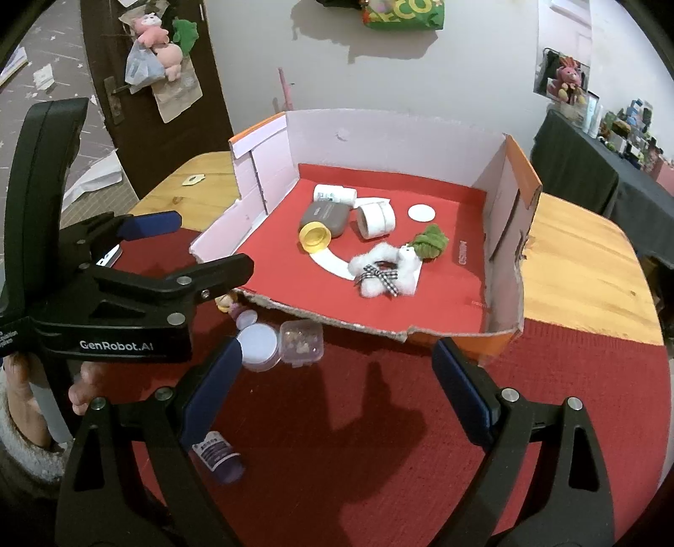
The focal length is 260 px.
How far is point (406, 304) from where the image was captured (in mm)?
209

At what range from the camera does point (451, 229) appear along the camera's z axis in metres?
0.27

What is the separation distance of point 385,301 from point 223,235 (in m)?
0.18

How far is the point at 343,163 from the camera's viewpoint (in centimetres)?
32.5

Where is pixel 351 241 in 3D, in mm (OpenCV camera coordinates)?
(17, -29, 272)

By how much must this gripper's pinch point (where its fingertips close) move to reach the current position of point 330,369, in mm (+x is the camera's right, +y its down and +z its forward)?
(-5, 40, 57)

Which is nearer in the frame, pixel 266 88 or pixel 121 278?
pixel 121 278

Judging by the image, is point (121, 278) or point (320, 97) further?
point (320, 97)

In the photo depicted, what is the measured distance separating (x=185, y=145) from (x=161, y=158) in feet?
0.62

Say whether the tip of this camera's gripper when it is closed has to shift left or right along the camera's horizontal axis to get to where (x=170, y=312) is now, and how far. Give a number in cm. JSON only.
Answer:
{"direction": "left", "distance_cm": 6.6}

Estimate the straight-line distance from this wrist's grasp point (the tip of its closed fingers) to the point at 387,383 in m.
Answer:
0.07

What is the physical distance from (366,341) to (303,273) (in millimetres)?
89

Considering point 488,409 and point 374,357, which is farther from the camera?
point 374,357

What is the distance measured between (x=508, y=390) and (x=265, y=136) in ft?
1.04

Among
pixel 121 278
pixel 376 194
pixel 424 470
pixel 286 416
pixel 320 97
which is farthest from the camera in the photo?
pixel 320 97

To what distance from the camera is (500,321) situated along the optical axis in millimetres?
166

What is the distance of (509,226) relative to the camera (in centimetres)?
20.0

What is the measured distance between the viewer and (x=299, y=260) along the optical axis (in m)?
0.26

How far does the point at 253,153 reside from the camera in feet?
0.87

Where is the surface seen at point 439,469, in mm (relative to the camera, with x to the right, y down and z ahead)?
(70, 135, 125)

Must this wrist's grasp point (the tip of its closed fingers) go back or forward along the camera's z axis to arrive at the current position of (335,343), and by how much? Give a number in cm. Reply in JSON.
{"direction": "forward", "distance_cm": 7.1}

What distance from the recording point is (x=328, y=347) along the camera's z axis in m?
0.20

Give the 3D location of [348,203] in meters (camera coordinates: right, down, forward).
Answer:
(0.015, -0.076, 0.294)

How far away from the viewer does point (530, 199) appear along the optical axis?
14.0cm

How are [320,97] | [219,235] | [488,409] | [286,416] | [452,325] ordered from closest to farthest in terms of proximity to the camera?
[488,409]
[286,416]
[452,325]
[219,235]
[320,97]

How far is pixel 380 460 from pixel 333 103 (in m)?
1.44

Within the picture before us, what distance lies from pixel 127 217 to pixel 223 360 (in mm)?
147
